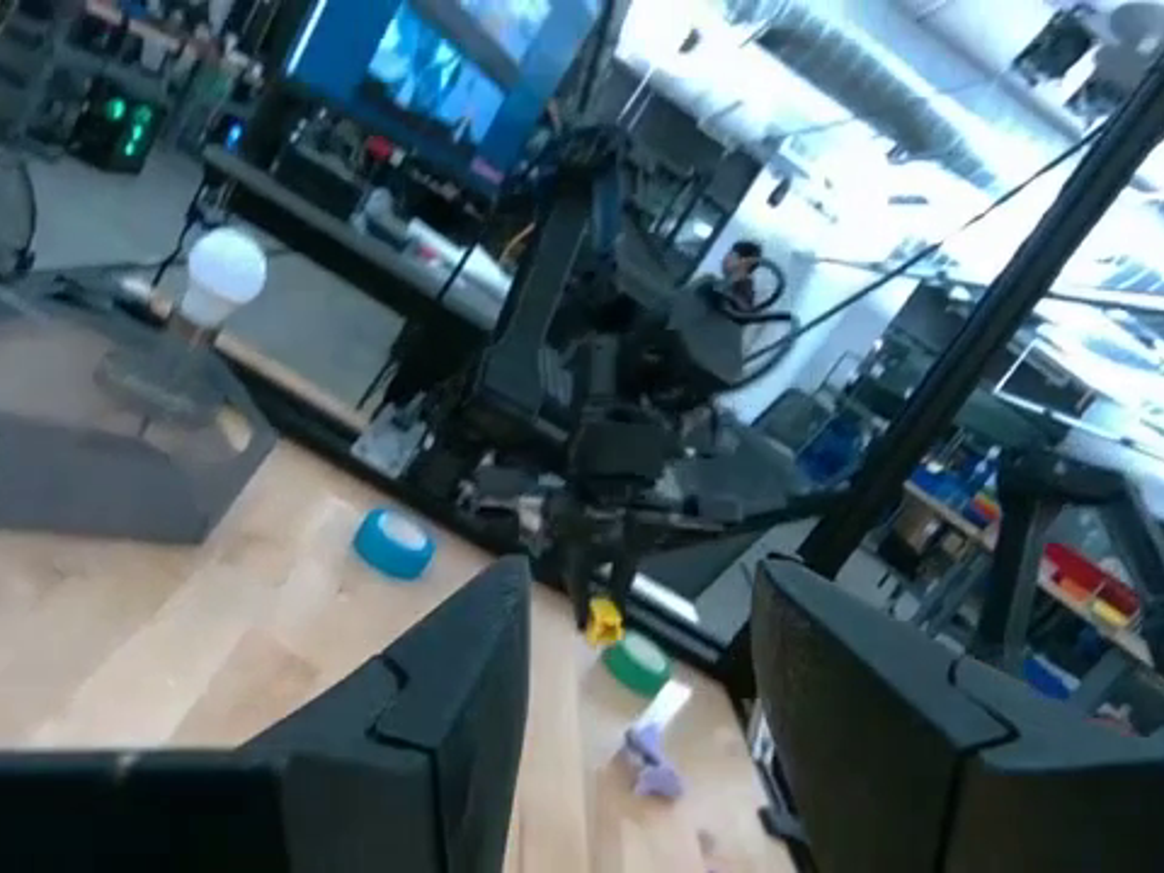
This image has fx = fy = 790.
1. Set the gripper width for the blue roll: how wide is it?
Around 6.2 centimeters
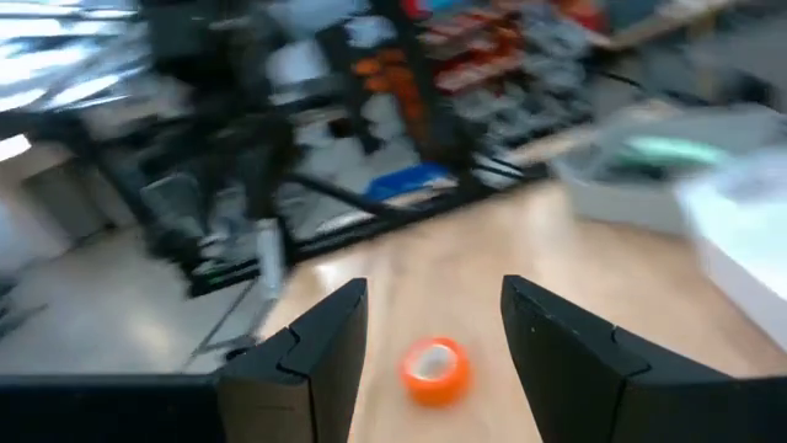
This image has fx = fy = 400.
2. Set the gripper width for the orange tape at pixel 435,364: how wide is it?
Around 6.2 centimeters
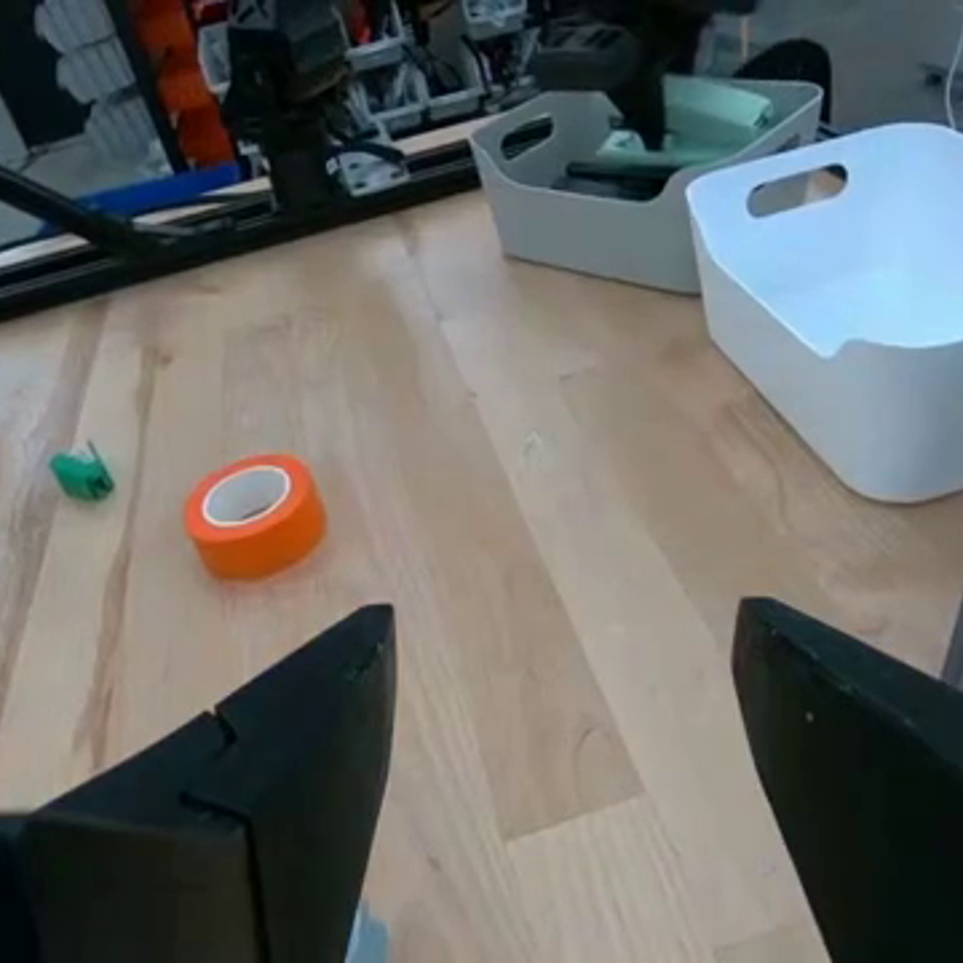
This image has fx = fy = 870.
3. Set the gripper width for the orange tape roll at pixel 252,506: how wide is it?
Around 5.9 centimeters
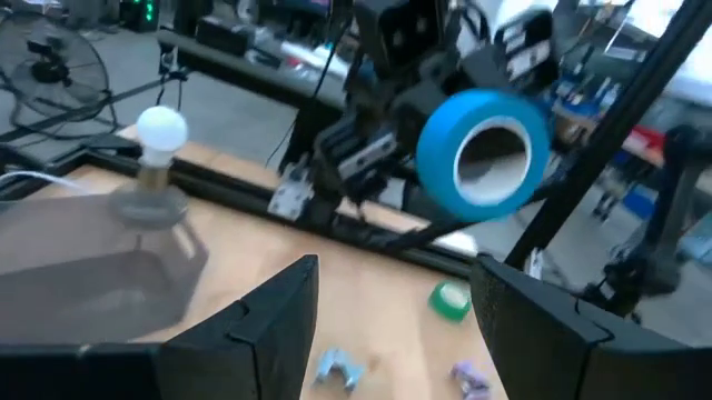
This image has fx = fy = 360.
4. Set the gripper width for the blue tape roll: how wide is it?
Around 6.5 centimeters
